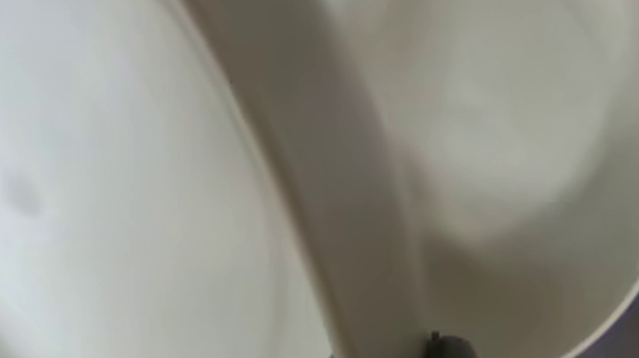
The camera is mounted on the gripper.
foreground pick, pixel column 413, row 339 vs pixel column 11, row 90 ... Pixel column 413, row 339.
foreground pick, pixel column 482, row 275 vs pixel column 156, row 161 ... Pixel column 156, row 161.
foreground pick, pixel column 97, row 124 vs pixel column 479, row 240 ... Pixel column 97, row 124.
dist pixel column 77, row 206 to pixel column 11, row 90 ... 2.6 centimeters.
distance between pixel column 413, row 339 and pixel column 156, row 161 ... 7.5 centimeters.
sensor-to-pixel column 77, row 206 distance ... 16.3 centimeters.
